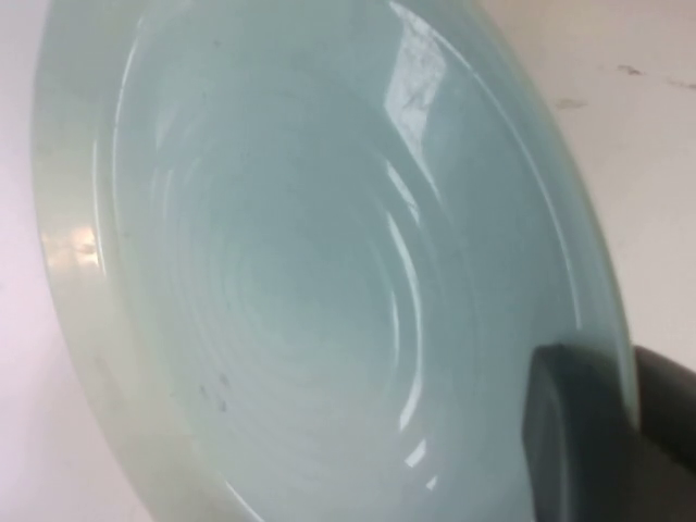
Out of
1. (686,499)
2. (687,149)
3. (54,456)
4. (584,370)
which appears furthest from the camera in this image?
(54,456)

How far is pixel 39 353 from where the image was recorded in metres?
0.315

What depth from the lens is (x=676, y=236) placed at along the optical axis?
0.195 m

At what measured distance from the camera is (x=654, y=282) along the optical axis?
0.649 feet

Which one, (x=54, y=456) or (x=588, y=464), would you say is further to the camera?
(x=54, y=456)

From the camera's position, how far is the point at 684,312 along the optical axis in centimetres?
19.5

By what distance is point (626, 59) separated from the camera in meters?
0.199

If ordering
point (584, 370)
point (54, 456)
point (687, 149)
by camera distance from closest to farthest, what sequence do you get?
point (584, 370) < point (687, 149) < point (54, 456)

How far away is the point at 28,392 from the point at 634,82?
29.2 cm

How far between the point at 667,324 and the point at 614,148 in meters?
0.055

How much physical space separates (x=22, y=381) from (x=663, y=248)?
28.7cm

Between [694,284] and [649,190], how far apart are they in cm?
3.0

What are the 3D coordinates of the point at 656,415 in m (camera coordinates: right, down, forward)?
(0.044, 0.020, 0.091)

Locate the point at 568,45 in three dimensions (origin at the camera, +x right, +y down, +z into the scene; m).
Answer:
(0.071, -0.069, 0.205)

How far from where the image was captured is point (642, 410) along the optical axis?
0.092m

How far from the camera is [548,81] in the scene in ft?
0.679

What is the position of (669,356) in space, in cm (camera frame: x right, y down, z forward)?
(9.8, 2.6, 19.7)

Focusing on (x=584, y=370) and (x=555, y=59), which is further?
(x=555, y=59)

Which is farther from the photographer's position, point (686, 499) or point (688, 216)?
point (688, 216)

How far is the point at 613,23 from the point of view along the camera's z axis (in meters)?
0.200

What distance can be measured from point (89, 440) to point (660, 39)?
0.277m

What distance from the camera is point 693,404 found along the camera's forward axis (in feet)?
0.289
